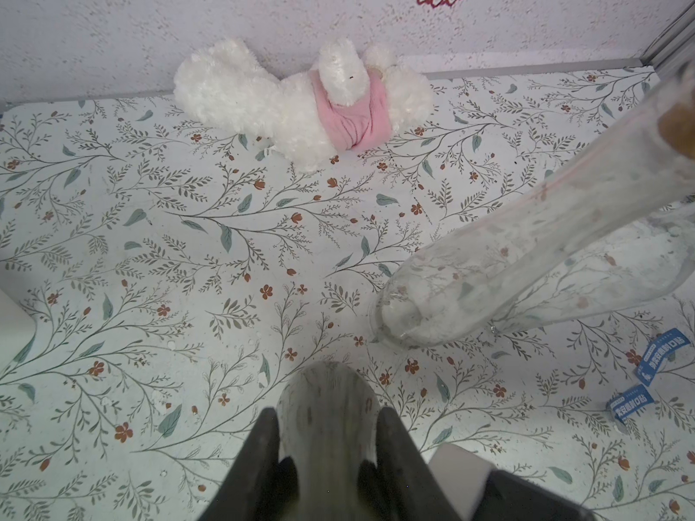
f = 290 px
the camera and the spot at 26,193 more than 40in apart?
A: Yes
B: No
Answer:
B
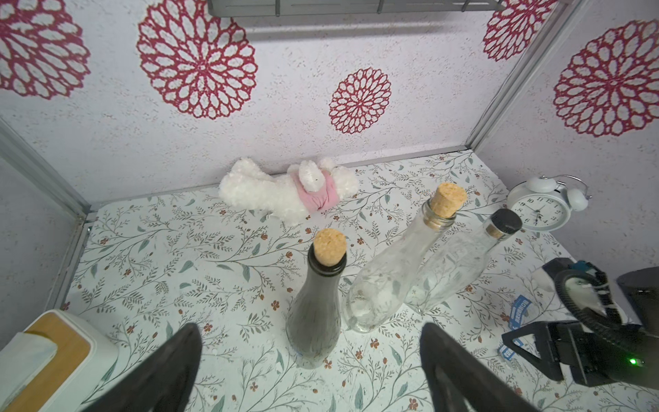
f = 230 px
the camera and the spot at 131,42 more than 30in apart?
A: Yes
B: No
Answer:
B
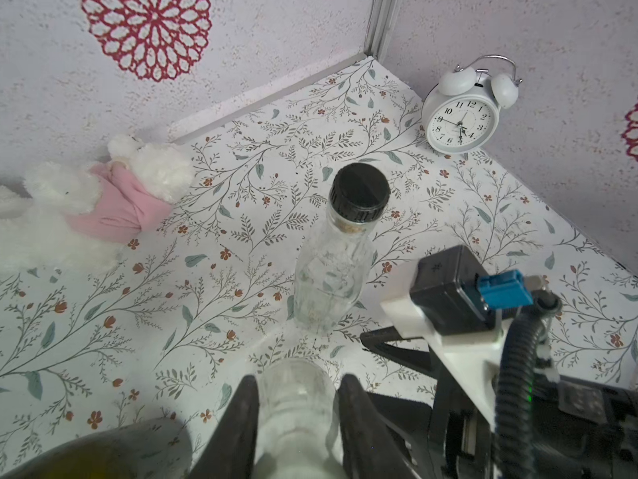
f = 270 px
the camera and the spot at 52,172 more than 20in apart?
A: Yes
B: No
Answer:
B
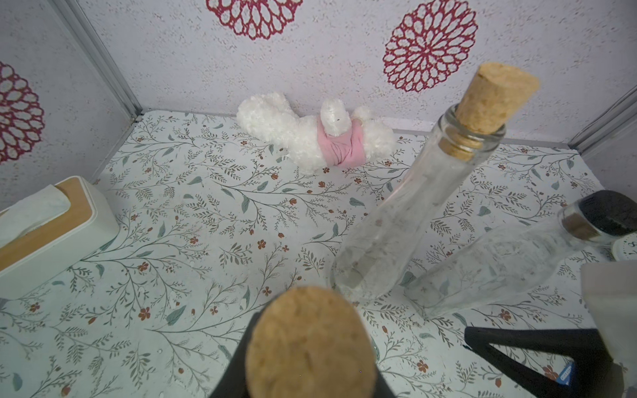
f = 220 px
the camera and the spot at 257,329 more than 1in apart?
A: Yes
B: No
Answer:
A
